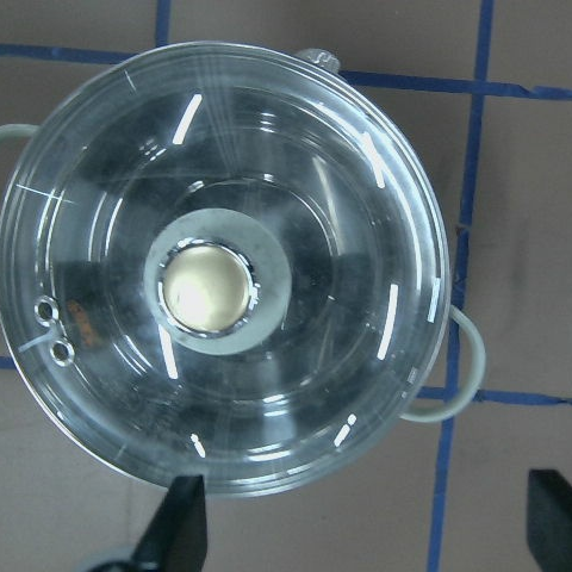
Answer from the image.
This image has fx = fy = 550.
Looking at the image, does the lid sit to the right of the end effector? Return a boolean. False
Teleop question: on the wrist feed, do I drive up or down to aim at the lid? Up.
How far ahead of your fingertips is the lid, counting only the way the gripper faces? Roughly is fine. 81 mm.
